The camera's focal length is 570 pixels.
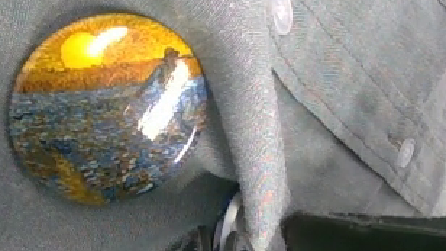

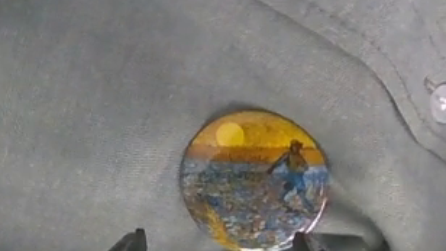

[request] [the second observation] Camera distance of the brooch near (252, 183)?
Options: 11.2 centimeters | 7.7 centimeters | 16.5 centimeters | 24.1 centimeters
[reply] 16.5 centimeters
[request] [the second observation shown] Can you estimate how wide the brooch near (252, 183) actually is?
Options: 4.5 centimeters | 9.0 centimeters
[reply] 4.5 centimeters
